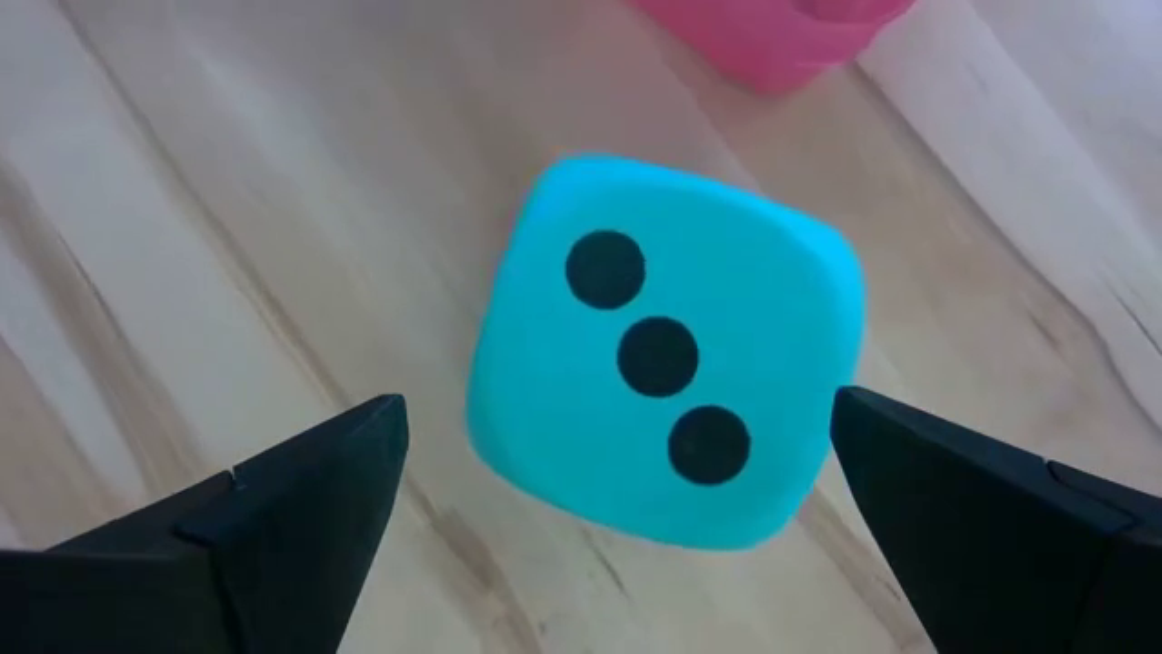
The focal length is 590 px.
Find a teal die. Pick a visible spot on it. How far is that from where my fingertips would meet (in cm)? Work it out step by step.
Where the fingertips would meet: pixel (633, 423), depth ~ 10.9 cm
Teal die: pixel (661, 427), depth ~ 12.7 cm
Forward = object depth - fingertip depth = 12.7 - 10.9 = 1.8 cm
Right of the fingertips ~ 0.8 cm
Down from the fingertips ~ 0.4 cm
Total distance = sqrt(forward**2 + right**2 + down**2) = sqrt(1.8**2 + 0.8**2 + 0.4**2) = 2.0 cm
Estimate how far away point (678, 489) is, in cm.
12.7
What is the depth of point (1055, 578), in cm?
6.4
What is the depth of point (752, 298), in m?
0.125
